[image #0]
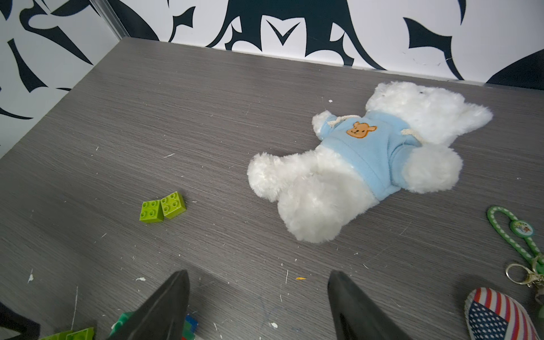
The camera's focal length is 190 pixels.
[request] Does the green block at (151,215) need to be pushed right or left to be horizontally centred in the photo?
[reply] Right.
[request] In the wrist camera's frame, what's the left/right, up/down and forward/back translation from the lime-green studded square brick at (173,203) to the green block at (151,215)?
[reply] Left by 3.3 cm, down by 1.8 cm, back by 0.4 cm.
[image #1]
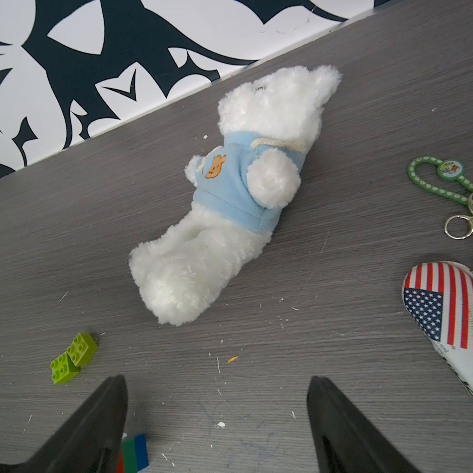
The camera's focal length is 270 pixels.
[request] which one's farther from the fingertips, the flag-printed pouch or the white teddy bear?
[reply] The flag-printed pouch.
